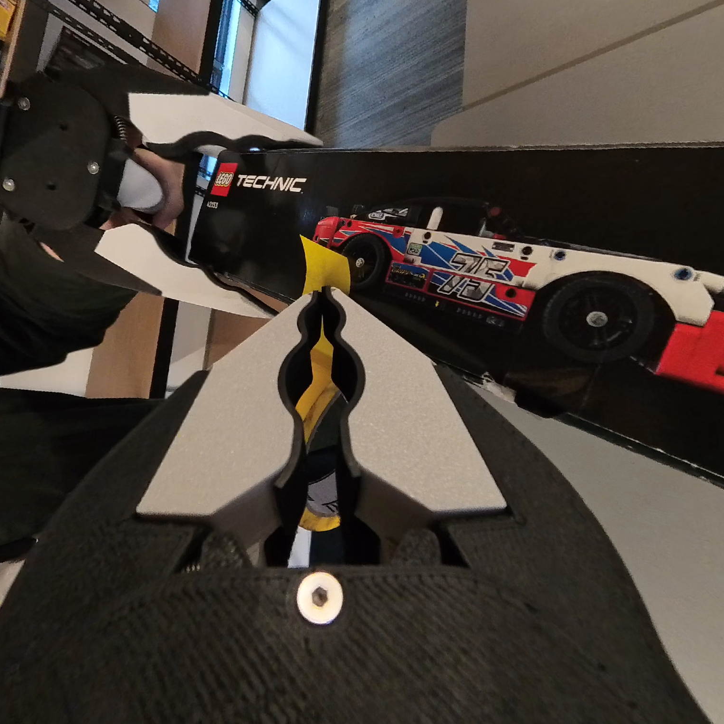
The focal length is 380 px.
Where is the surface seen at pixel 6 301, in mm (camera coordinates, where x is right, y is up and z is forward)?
(-350, 60, 341)

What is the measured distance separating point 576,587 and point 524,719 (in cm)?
2.1

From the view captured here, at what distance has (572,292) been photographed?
0.329 ft

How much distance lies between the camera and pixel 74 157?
0.173 meters

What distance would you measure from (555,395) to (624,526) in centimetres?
39.6

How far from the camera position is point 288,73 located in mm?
1957

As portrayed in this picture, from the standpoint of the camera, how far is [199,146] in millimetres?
196

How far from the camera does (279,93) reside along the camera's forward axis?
1981mm

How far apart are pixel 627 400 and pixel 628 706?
6.1cm

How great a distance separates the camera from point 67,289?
1.043ft

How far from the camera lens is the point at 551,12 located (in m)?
0.529

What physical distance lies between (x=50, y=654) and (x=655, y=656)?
0.074 metres

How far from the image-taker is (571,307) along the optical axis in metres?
0.100

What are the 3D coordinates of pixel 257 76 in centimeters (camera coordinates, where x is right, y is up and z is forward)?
(-64.5, 174.0, 214.0)

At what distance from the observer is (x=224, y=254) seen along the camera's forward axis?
7.91 inches

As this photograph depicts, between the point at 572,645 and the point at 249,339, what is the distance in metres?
0.087

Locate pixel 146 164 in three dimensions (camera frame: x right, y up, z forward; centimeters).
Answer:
(-13.0, 11.9, 21.0)

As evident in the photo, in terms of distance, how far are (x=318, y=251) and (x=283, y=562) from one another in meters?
0.385
